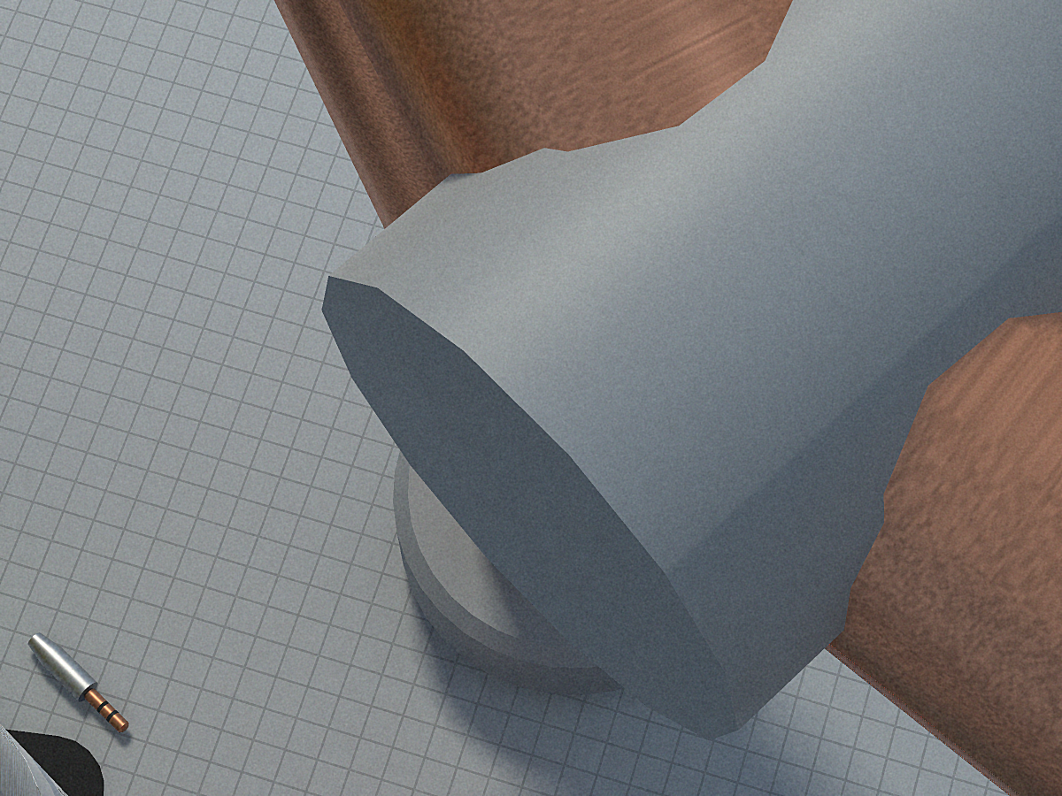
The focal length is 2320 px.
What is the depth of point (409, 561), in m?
0.581
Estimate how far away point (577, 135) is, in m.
0.251
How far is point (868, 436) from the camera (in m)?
0.245
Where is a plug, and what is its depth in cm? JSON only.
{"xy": [74, 678], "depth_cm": 59.6}
